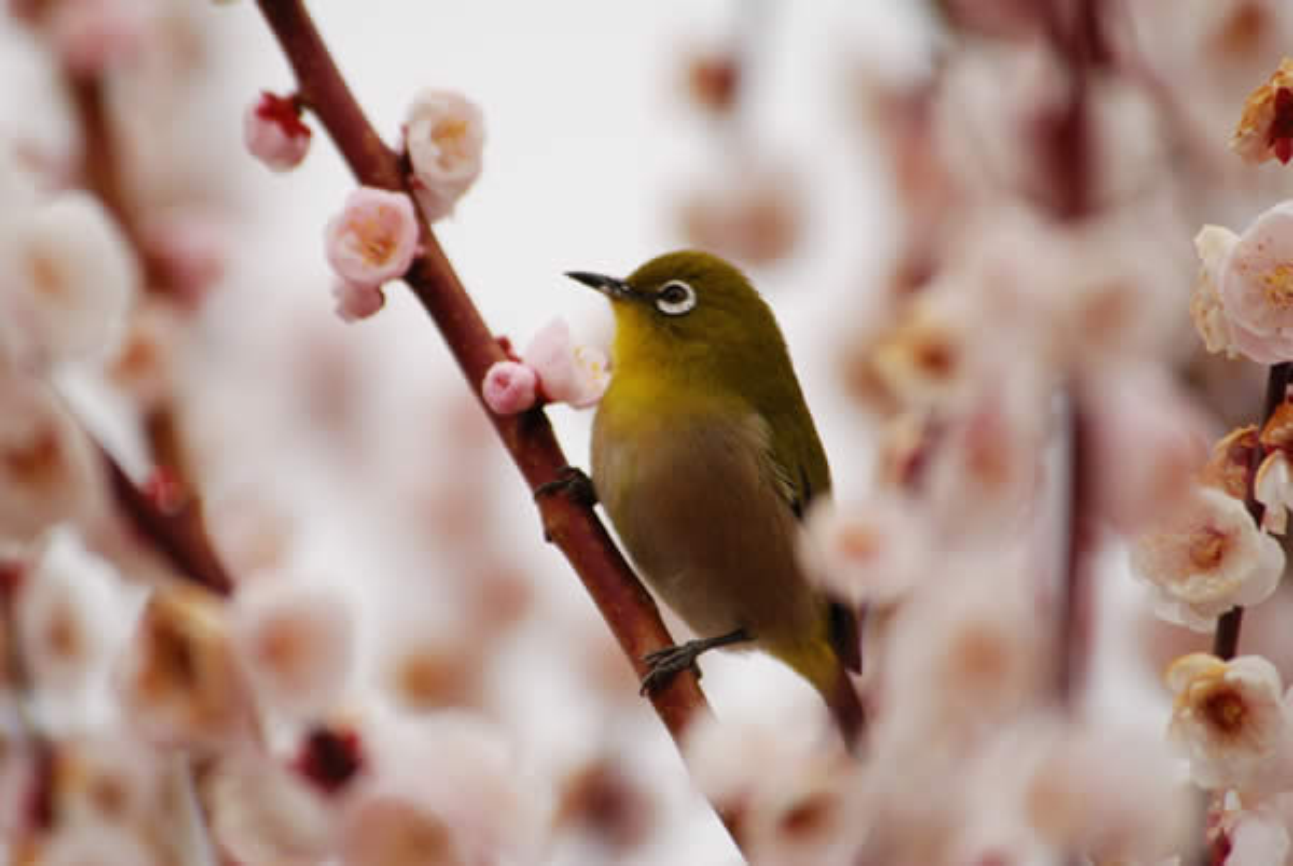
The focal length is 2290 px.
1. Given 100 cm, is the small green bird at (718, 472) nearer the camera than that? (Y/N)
Y.
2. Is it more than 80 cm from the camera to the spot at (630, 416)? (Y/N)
N.
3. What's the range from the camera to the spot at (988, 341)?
36.2 cm.
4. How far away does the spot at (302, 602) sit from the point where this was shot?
32.9 cm.
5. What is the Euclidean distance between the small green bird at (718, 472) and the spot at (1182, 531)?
14.0 cm.
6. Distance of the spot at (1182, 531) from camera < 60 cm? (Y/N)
Y.
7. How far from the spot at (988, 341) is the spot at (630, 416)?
6.8 cm.
